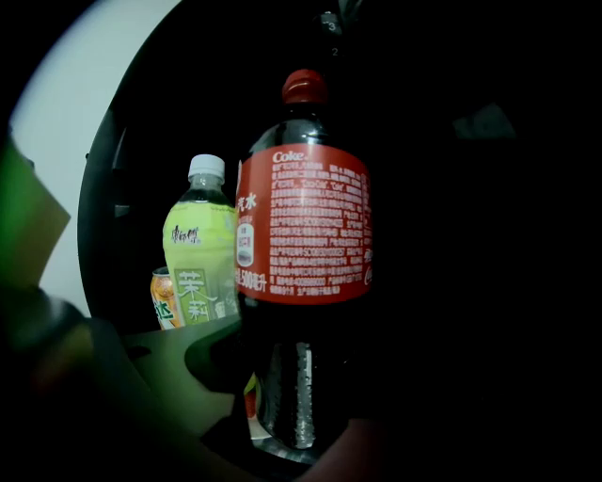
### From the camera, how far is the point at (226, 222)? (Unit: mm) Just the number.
94

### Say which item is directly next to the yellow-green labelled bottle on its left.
A partly hidden orange can is just to the left of the yellow-green labelled bottle.

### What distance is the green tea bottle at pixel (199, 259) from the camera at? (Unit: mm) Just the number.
77

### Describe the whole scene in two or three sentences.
A dark cola bottle with a red label stands in the foreground, with a yellow-green labelled drink bottle and part of an orange can behind it. The surroundings are mostly very dark, with a pale area at the upper left. Blurry greenish parts, probably of a gripper, show at the left and bottom.

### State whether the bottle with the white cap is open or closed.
It is closed, with its white cap on.

